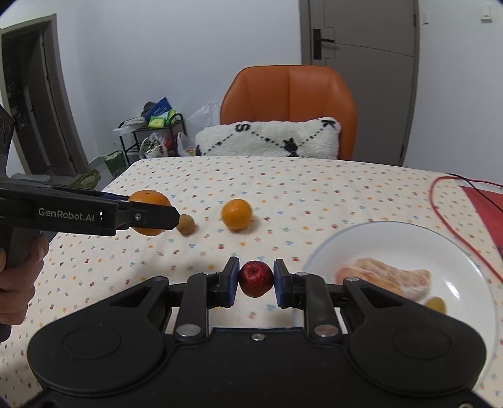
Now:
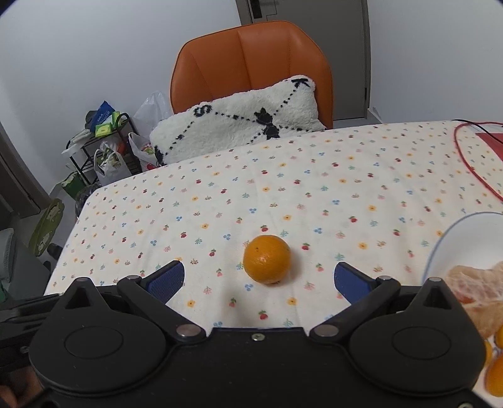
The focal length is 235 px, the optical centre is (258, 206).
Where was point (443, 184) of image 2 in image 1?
[397, 210]
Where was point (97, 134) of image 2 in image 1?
[151, 124]
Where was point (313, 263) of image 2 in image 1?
[266, 228]
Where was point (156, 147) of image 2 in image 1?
[198, 146]
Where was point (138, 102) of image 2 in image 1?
[195, 108]
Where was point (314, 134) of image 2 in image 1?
[313, 159]
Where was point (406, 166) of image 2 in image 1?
[371, 192]
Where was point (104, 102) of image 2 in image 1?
[164, 98]
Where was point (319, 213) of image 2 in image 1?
[286, 204]
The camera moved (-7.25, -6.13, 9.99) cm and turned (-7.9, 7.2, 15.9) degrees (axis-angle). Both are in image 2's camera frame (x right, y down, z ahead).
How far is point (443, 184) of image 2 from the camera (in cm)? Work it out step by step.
In image 1: (397, 210)
Lens distortion: too large to triangulate
Estimated depth ≈ 22.1 cm
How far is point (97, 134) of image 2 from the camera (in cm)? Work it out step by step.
In image 1: (151, 124)
Lens distortion: too large to triangulate
Estimated depth ≈ 140.8 cm
